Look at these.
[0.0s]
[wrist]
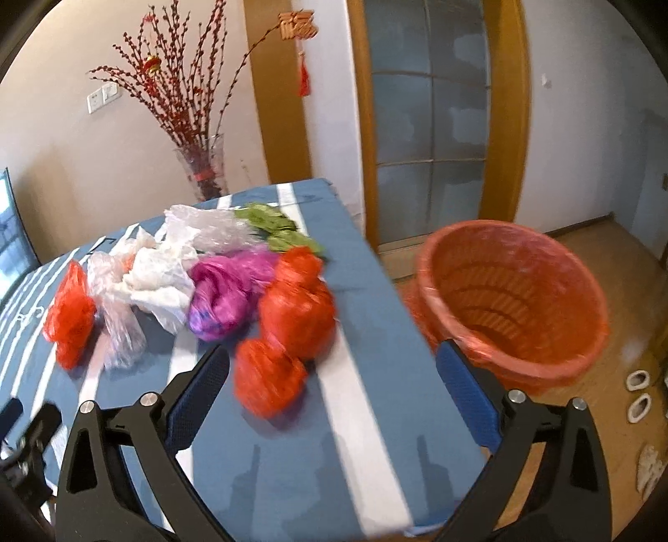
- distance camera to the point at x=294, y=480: 12 centimetres
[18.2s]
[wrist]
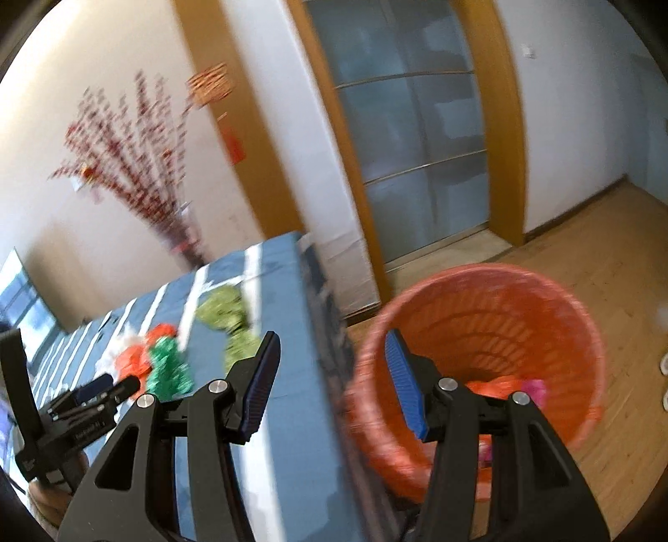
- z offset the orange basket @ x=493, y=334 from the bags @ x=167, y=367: 7 centimetres
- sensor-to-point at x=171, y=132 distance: 64 centimetres
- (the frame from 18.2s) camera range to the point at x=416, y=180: 126 centimetres
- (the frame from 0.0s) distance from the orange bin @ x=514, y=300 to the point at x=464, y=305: 10 centimetres
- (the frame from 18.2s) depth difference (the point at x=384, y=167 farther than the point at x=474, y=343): 83 centimetres
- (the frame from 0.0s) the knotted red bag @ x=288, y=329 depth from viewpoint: 17 centimetres
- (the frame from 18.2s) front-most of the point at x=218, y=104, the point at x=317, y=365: the point at x=317, y=365
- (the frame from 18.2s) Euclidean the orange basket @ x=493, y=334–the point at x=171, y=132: 102 centimetres
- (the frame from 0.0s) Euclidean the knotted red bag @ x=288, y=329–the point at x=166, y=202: 94 centimetres
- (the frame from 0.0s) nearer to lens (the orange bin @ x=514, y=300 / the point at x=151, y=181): the orange bin @ x=514, y=300
